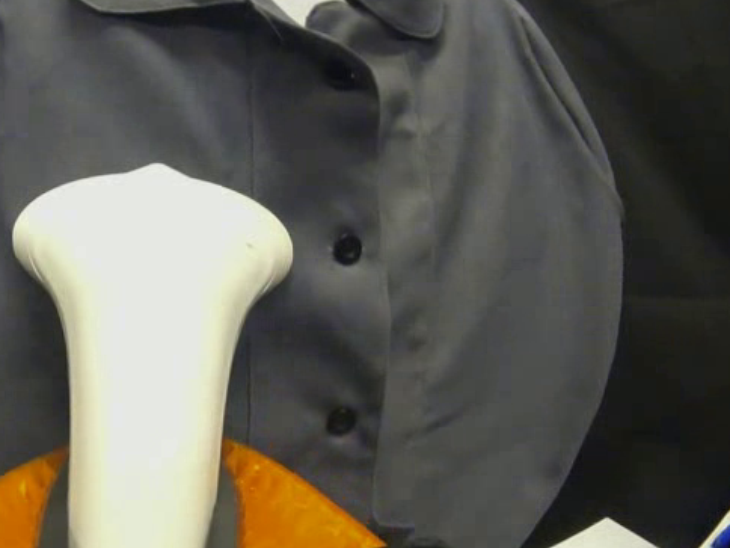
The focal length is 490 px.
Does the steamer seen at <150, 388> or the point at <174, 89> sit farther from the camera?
My answer is the point at <174, 89>.
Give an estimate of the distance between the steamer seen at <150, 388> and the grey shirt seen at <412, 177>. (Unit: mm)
Roughly 189 millimetres in a straight line.
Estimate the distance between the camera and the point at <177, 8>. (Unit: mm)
The point at <177, 8> sits about 192 millimetres away.
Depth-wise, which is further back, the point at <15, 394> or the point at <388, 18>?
Looks like the point at <388, 18>.
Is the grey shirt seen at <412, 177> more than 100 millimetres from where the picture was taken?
yes
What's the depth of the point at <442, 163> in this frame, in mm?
Its depth is about 267 millimetres.
